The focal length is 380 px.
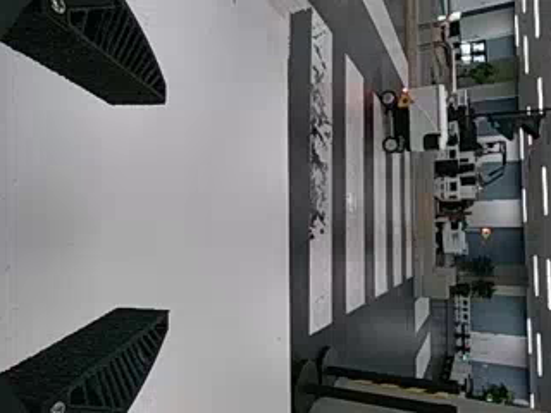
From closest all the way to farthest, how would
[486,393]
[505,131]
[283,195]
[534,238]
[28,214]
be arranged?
[28,214]
[283,195]
[505,131]
[486,393]
[534,238]

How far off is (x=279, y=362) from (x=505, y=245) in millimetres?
13360

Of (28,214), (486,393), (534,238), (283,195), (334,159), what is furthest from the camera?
(534,238)

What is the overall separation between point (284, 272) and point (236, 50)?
0.311 m

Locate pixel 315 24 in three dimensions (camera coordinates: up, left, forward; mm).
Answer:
(1302, -293, 2649)

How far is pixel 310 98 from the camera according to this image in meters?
2.533

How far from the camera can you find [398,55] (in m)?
5.315

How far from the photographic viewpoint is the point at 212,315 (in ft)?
1.353

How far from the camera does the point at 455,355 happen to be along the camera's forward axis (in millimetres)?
11269

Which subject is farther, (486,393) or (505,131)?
(486,393)

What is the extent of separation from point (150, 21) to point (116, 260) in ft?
0.715

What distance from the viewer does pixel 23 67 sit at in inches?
10.21

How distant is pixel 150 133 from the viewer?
348 mm

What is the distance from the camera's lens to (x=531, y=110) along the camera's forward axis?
5382 millimetres

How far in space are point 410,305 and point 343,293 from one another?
3247 mm

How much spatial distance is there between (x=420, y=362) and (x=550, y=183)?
5.191 metres

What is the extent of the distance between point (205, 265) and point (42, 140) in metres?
0.195

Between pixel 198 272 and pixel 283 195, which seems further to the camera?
pixel 283 195

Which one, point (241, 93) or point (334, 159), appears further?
point (334, 159)

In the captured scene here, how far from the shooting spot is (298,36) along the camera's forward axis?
2.392m

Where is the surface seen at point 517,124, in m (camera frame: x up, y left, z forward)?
(1.280, -3.778, 5.507)

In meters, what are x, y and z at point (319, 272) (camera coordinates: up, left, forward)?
(-0.462, -0.310, 2.595)

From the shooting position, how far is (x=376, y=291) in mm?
3895
